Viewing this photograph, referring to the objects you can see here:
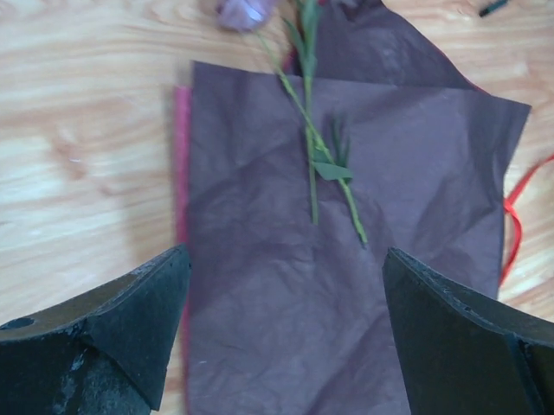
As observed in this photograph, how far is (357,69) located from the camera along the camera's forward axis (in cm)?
31.1

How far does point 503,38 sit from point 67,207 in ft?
1.388

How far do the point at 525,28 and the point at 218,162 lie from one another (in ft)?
1.172

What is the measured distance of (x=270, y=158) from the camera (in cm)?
28.3

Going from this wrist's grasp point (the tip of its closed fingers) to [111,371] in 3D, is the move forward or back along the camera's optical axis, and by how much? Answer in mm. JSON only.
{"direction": "back", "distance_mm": 64}

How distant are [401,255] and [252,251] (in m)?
0.161

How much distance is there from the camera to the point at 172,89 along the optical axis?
26.7cm

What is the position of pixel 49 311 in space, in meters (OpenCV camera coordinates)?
(-0.051, 0.024, 0.086)

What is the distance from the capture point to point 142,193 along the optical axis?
0.260 meters

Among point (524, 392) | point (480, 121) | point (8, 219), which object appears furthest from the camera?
point (480, 121)

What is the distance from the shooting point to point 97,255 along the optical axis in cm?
25.0

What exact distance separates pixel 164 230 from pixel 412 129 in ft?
0.677

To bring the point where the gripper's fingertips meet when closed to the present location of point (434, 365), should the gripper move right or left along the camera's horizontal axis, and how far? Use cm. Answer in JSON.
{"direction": "right", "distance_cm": 3.9}

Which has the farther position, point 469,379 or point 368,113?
point 368,113

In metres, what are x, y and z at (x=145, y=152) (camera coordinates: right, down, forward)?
(-0.090, -0.038, 0.261)

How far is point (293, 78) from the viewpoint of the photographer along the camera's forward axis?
27.8cm

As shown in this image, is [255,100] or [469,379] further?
[255,100]

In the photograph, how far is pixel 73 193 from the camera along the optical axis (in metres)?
0.247

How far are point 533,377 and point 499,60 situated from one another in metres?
0.400

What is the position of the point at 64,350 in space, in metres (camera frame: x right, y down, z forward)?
(-0.038, 0.026, 0.067)

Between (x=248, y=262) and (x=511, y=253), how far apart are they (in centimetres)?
27.2

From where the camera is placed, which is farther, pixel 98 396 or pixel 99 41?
pixel 99 41

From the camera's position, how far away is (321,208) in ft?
0.968

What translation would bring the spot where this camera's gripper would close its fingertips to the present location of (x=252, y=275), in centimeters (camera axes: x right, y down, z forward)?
(-2.2, 3.1, 12.8)

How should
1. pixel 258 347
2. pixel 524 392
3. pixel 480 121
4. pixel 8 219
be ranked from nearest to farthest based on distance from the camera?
pixel 524 392
pixel 8 219
pixel 258 347
pixel 480 121

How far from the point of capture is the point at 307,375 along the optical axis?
287 mm

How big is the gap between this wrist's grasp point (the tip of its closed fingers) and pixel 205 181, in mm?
136
